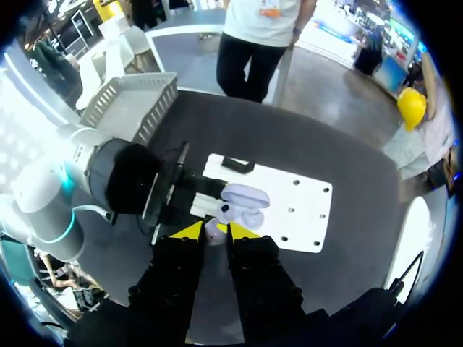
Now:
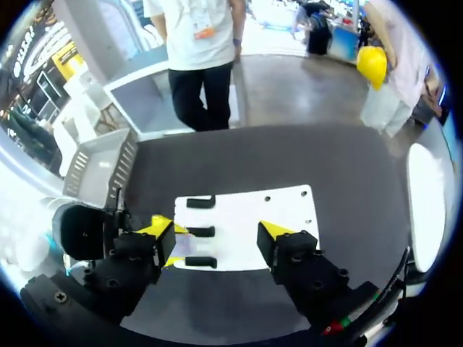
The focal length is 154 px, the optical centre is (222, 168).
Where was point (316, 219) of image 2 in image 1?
[328, 217]
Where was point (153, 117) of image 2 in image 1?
[186, 74]
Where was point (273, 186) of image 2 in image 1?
[302, 173]
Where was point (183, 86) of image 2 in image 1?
[232, 53]
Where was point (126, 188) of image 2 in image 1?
[155, 130]
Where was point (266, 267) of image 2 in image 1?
[276, 245]
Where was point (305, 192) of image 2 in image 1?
[327, 189]
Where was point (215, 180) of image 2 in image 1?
[250, 148]
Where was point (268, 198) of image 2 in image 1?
[297, 182]
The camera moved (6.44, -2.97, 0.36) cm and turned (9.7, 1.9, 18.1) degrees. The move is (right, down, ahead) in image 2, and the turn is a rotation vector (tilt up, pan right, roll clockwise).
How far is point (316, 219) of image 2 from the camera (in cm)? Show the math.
In image 1: (328, 217)
Lens distortion: too large to triangulate
Depth by eye ≈ 25.9 cm
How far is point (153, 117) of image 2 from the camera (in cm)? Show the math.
In image 1: (186, 74)
Lens distortion: too large to triangulate
Depth by eye ≈ 151.1 cm
